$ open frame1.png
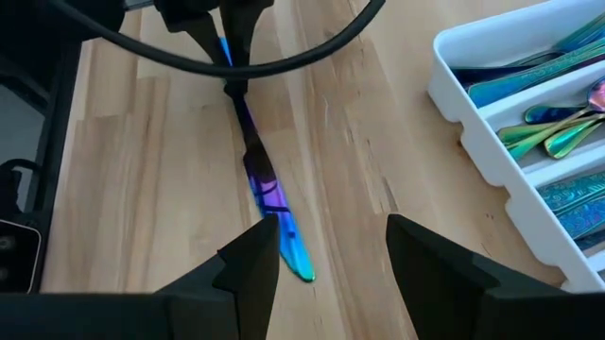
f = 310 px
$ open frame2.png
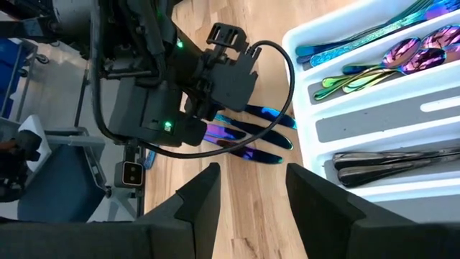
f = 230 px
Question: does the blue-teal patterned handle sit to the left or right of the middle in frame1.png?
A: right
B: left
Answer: A

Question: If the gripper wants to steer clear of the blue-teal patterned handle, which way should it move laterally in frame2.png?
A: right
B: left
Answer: B

